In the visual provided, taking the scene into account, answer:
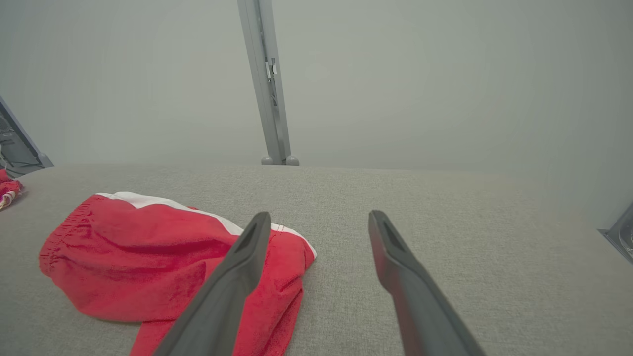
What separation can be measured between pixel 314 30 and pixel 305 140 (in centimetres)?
26.5

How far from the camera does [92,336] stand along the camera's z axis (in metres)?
0.199

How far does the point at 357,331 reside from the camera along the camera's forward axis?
193mm

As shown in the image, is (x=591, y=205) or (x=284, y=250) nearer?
(x=284, y=250)

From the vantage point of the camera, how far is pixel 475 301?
20.7 centimetres

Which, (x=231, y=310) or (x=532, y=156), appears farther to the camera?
(x=532, y=156)

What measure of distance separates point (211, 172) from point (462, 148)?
0.596 metres

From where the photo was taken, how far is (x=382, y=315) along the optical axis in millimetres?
201

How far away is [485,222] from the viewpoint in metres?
0.288

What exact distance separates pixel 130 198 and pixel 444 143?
0.657 metres

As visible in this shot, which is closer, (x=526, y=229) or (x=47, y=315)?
(x=47, y=315)

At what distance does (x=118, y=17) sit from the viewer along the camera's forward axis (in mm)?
573

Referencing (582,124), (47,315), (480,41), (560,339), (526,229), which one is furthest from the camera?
(582,124)

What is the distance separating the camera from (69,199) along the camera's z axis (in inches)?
14.74

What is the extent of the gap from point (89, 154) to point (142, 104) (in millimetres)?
377

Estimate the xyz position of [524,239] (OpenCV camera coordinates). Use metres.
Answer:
(0.230, 0.045, 0.263)

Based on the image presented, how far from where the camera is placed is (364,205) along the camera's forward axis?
32.0cm

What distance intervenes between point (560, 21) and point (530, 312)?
1.875ft

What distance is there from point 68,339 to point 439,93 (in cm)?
71.2

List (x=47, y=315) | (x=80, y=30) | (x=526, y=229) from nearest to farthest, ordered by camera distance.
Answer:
1. (x=47, y=315)
2. (x=526, y=229)
3. (x=80, y=30)

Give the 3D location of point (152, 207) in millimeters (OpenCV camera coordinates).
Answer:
(-159, 9, 236)

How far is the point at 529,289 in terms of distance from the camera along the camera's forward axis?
0.701ft

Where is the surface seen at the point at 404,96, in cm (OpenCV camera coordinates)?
(20.9, -24.3, 57.8)
